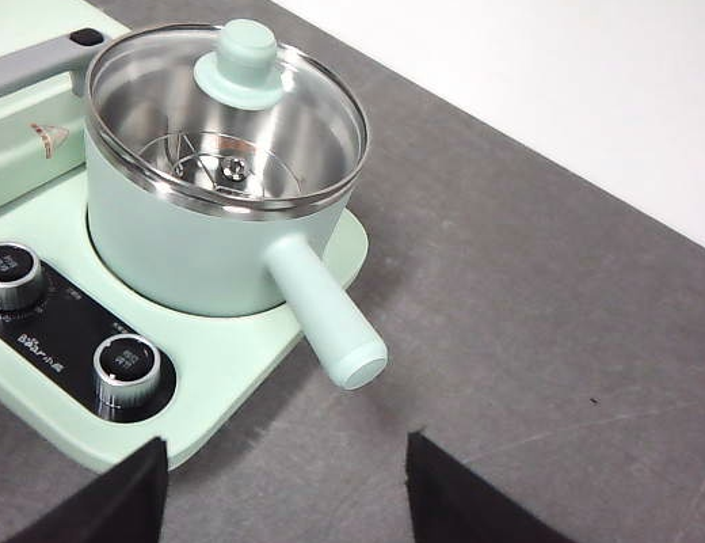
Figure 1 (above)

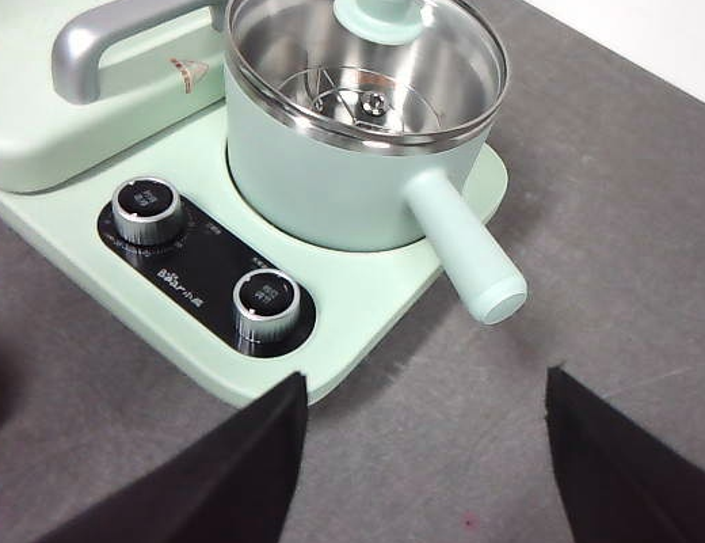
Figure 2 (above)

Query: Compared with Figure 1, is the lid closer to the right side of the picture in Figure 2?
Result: yes
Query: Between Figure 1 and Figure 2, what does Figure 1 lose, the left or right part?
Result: left
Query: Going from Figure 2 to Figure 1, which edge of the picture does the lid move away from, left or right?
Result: right
